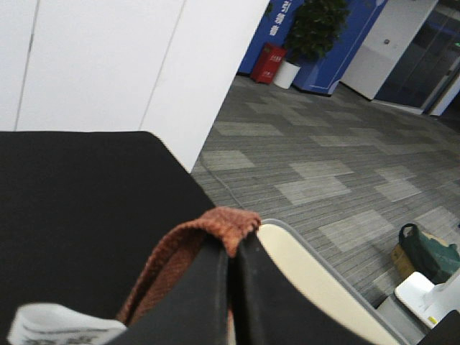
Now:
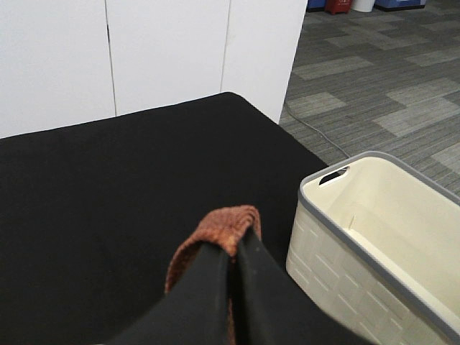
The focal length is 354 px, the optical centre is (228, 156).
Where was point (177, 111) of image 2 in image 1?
[88, 139]
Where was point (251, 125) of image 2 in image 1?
[164, 169]
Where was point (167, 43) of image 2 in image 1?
[93, 69]
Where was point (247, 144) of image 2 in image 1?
[156, 189]
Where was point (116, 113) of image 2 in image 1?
[15, 128]
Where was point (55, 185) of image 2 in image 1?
out of view
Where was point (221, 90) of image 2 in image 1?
[140, 128]
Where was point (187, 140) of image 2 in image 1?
[92, 172]
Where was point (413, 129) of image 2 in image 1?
[307, 200]
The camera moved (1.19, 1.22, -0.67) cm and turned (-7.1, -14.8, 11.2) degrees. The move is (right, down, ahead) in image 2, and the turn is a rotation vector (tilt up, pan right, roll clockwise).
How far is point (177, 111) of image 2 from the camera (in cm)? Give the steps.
Match in image 1: (88, 139)
Lens distortion: small
Corrected for the turn = (88, 139) rotated by (7.1, 14.8, -11.2) degrees = (180, 115)
Disparity in y = 115 − 111 = 4 px, too small to triangulate
Depth ≈ 114.0 cm
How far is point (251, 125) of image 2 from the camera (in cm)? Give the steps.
Match in image 1: (164, 169)
Lens distortion: small
Corrected for the turn = (164, 169) rotated by (7.1, 14.8, -11.2) degrees = (255, 128)
Disparity in x = 255 − 251 = 4 px, too small to triangulate
Depth ≈ 112.4 cm
